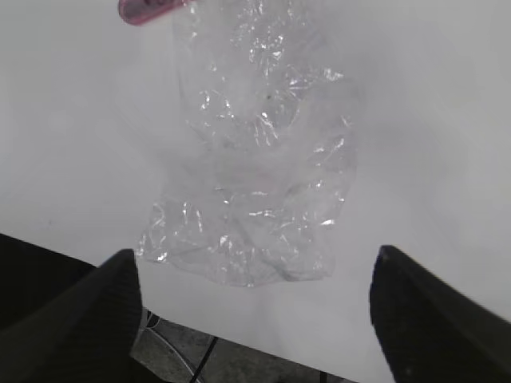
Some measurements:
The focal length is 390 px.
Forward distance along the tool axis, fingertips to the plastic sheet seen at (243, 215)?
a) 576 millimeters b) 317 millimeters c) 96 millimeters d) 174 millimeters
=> c
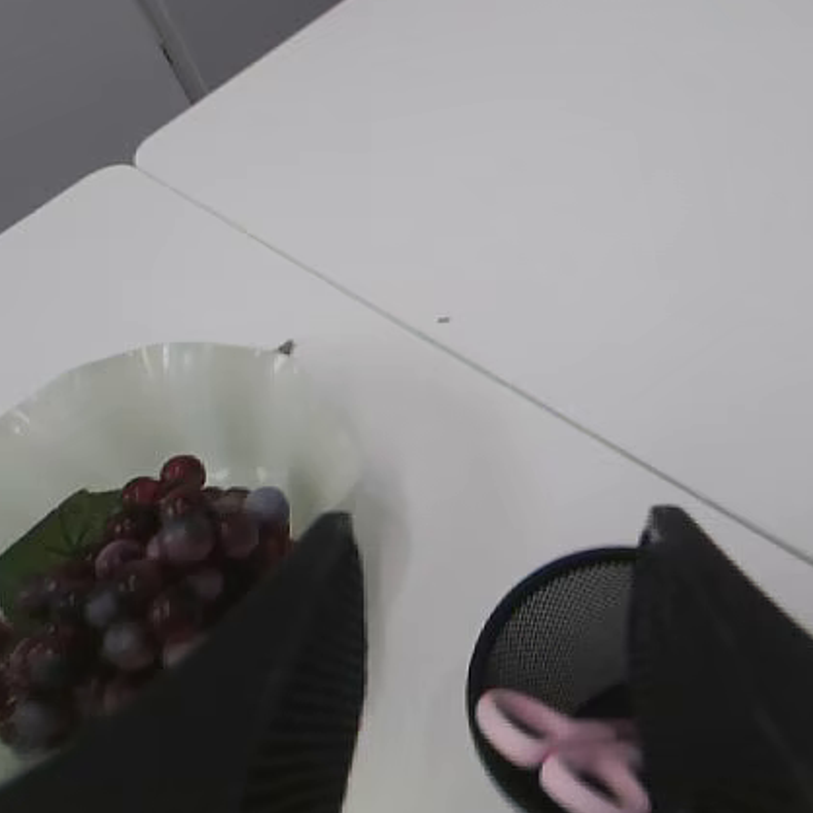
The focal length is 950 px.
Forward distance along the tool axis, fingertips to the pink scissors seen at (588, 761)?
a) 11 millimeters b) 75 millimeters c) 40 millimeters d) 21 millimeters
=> b
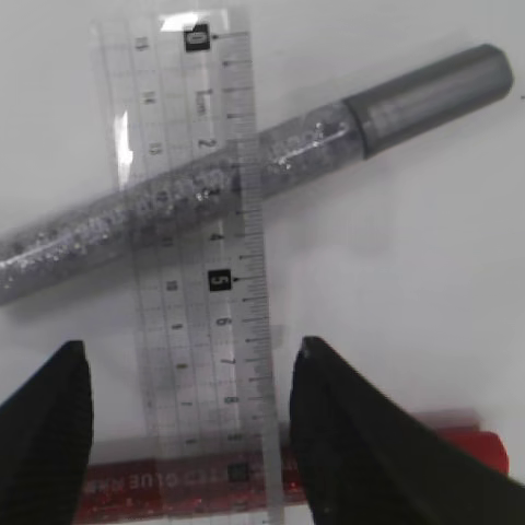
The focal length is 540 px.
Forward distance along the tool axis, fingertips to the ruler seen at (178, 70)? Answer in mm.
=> 9 millimeters.
